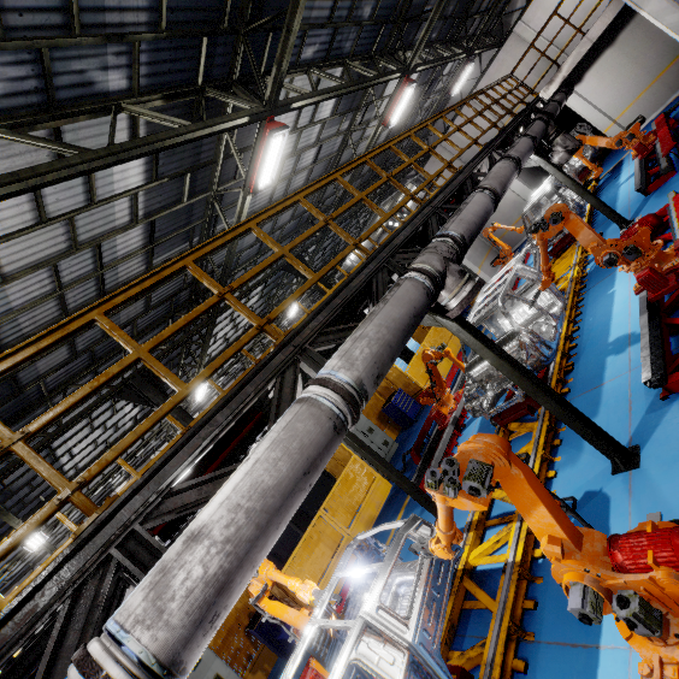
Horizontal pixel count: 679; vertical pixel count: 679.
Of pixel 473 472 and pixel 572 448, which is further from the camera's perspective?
pixel 572 448

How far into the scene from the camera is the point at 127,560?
2.36 metres

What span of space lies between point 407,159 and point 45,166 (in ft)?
18.4

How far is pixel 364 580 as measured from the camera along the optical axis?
5.61 metres

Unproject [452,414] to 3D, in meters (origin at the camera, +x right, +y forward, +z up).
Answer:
(3.04, 10.48, -2.03)

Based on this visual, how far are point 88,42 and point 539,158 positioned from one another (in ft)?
33.3

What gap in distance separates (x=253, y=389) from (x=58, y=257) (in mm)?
6554

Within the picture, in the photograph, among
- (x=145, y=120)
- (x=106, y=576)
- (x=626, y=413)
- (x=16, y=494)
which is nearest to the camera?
(x=106, y=576)

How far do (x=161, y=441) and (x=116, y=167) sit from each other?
21.4 m

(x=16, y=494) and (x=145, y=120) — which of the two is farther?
(x=16, y=494)

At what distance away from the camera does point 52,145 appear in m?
5.20

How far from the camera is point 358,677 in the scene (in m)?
4.97

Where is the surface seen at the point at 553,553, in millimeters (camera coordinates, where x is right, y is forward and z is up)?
(1666, 3039, -1665)

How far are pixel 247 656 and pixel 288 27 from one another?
1404cm

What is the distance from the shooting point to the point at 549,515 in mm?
3026

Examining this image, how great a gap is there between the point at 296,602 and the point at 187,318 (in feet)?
28.1

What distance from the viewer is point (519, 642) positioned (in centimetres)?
449

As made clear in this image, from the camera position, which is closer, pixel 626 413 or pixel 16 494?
pixel 626 413

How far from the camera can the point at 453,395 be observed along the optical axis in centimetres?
1110

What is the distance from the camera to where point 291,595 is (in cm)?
918

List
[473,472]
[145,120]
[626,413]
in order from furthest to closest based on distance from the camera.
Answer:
[145,120], [626,413], [473,472]

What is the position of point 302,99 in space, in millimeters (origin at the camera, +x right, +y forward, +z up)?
(-846, 8788, 5525)

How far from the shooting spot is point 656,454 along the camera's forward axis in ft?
15.3
